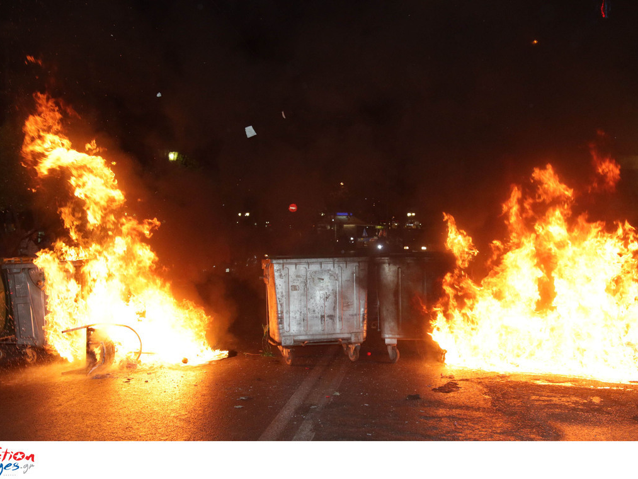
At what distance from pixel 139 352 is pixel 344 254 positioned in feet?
10.3

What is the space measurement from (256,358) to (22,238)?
11845mm

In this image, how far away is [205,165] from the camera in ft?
59.4

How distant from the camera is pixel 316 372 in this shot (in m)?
6.66

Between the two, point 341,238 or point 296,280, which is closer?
point 296,280

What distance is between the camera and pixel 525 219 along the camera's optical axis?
7.49 meters

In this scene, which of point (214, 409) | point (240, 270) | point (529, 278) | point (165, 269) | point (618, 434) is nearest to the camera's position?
point (618, 434)

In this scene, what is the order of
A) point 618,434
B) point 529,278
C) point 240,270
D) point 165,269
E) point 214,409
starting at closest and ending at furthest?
1. point 618,434
2. point 214,409
3. point 529,278
4. point 165,269
5. point 240,270

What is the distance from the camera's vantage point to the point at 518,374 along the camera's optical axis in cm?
620

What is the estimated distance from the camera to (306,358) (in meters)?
7.52

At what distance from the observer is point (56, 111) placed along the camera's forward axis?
8.70 metres

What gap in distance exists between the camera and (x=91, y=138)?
1249 centimetres

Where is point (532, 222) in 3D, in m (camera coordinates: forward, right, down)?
(7.40, 3.14, -0.25)

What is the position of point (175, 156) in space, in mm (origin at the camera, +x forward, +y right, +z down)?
(16221, -4515, -2607)

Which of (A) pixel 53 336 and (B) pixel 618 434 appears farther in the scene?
(A) pixel 53 336

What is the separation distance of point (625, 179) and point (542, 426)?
1852 centimetres

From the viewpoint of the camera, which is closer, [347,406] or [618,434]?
[618,434]

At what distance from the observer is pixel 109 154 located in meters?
16.4

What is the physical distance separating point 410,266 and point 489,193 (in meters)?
10.6

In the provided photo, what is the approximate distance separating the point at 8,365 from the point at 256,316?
18.1 feet

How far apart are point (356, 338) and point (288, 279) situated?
1294mm

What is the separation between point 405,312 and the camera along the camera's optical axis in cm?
737

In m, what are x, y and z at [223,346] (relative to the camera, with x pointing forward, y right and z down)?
(8.32, -1.55, 1.73)
